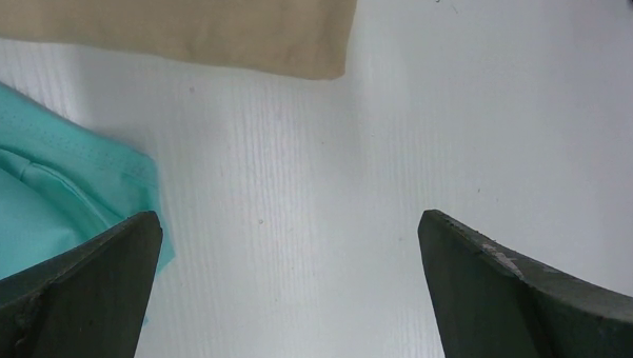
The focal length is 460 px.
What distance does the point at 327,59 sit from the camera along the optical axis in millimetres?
251

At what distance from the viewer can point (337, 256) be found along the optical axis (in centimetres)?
29.8

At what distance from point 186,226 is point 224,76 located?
0.086 metres

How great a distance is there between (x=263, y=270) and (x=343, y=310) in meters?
0.067

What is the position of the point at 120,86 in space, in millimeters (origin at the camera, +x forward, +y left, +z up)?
(223, 99, 46)

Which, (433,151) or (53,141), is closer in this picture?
(53,141)

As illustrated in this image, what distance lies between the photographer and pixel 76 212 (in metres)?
0.219

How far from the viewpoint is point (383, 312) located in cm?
32.3

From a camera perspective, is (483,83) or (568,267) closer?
(483,83)

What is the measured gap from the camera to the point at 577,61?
1.129ft

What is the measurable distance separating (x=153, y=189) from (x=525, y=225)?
0.913 ft

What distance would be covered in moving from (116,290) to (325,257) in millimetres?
194

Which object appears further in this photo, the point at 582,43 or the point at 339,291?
the point at 582,43

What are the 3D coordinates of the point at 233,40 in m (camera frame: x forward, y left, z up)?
(0.227, 0.043, 0.070)

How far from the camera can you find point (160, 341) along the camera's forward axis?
262 mm

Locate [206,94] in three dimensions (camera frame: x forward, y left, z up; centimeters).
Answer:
(24.1, 5.9, 4.6)

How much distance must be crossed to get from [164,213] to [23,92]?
0.298ft

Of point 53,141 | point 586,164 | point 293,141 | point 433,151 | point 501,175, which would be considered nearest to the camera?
point 53,141

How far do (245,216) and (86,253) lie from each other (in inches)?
6.53

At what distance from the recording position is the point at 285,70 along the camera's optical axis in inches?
9.63

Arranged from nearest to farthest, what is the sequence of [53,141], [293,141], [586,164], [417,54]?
1. [53,141]
2. [293,141]
3. [417,54]
4. [586,164]

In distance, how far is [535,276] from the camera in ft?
0.304

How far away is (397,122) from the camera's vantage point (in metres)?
0.293
